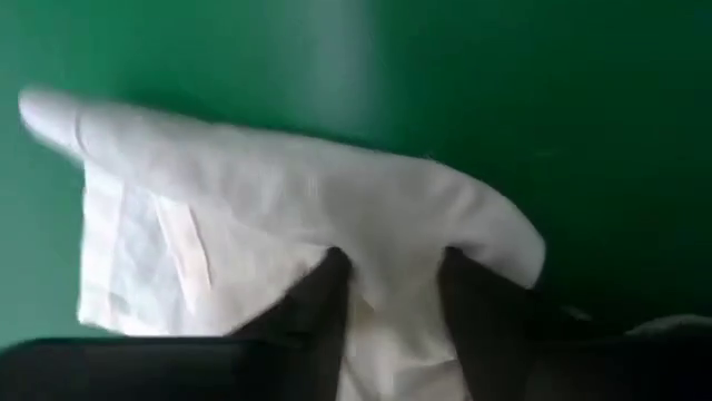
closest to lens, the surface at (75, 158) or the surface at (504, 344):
The surface at (504, 344).
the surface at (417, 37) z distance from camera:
96 mm.
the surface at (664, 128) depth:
97 mm.
